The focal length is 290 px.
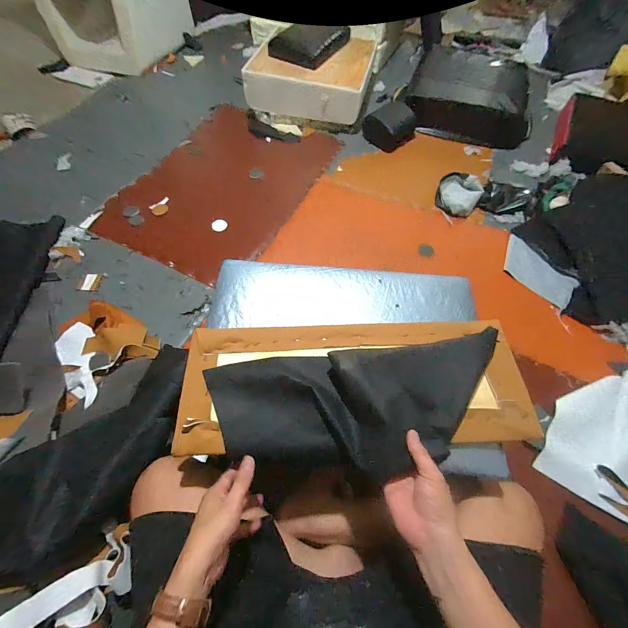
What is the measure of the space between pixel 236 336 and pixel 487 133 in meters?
1.417

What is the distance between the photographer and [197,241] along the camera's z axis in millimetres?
1169

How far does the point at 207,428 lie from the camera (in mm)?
471

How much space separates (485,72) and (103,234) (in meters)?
1.856

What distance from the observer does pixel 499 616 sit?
300mm

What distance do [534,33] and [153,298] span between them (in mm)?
2436

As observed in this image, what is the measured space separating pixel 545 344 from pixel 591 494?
39.2 centimetres

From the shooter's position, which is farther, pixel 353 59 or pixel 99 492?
pixel 353 59

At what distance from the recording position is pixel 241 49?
1802mm

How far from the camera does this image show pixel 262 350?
0.545 meters

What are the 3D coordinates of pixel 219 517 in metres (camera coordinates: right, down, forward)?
(-0.122, 0.263, 0.372)

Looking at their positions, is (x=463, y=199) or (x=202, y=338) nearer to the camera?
(x=202, y=338)

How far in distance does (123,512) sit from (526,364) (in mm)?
1026

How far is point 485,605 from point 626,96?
2.192 metres

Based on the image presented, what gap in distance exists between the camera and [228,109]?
1394 millimetres

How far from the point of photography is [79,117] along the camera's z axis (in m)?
1.504

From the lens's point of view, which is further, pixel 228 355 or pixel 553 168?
pixel 553 168

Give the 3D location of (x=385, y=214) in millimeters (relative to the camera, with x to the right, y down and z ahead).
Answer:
(266, -370, 1073)

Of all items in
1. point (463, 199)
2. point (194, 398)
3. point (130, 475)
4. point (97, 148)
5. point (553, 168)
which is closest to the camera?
point (194, 398)

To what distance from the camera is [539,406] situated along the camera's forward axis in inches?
30.06

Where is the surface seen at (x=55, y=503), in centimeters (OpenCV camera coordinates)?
(-44.1, 32.4, 49.1)

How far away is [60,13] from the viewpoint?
5.403 feet

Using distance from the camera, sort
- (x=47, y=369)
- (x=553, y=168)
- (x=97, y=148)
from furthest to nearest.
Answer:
1. (x=97, y=148)
2. (x=553, y=168)
3. (x=47, y=369)
